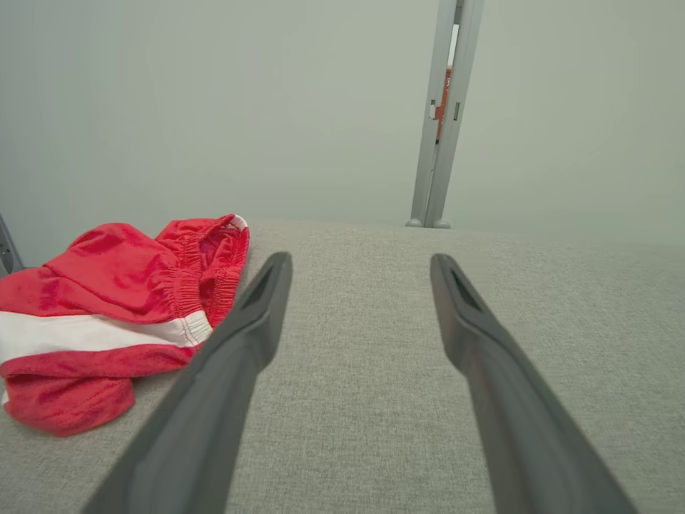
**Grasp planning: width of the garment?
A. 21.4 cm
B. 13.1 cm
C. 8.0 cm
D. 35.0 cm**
A

